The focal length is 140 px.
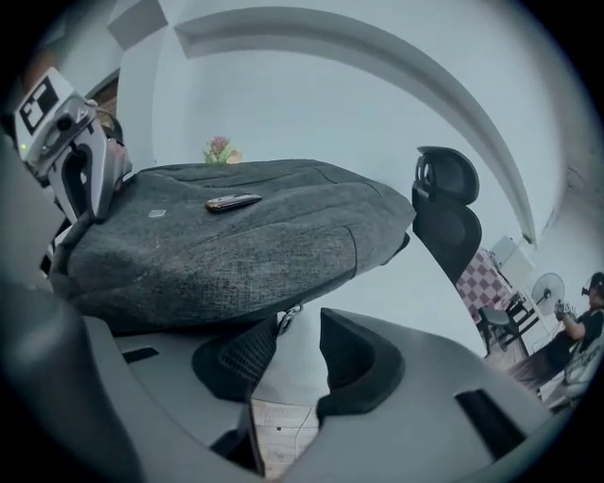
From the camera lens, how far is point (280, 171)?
278mm

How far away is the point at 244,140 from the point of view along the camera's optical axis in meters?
0.594

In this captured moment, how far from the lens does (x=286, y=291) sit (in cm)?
7.7

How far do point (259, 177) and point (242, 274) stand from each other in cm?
23.1

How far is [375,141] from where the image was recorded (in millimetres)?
571

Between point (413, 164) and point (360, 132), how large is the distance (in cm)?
35.4

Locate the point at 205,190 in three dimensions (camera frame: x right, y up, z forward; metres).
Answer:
(-0.135, 0.069, 0.174)

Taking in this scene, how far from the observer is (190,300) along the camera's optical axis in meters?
0.060

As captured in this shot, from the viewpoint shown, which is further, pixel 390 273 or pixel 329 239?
pixel 390 273

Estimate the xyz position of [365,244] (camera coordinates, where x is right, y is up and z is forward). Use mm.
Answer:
(51, -5, 105)

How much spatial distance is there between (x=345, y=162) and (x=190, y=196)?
2.267 feet

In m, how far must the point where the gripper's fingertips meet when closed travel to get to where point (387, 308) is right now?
0.123

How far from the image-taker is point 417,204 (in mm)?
497

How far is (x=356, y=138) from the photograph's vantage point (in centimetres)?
57.2

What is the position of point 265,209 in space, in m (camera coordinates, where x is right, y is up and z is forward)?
(-0.035, 0.029, 0.136)

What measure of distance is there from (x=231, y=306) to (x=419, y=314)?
0.725 ft

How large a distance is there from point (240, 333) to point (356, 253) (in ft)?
0.289

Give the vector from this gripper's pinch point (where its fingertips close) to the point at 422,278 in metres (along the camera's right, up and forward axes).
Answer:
(0.225, -0.019, 0.099)

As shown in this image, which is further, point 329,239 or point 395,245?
point 395,245

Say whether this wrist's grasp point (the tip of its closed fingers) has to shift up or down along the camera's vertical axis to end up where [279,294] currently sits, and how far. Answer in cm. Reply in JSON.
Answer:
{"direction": "up", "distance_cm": 2.2}

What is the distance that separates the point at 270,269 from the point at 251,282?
1.3 centimetres

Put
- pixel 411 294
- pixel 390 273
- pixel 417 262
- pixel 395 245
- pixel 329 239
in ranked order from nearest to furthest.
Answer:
1. pixel 329 239
2. pixel 395 245
3. pixel 411 294
4. pixel 390 273
5. pixel 417 262

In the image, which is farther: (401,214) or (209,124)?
(209,124)

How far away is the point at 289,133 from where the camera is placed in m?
0.579

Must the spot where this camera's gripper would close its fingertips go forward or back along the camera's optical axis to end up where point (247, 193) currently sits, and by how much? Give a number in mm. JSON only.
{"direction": "forward", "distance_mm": 73}

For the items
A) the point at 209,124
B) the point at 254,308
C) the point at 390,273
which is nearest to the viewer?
the point at 254,308

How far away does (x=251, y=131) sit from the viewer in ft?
1.874
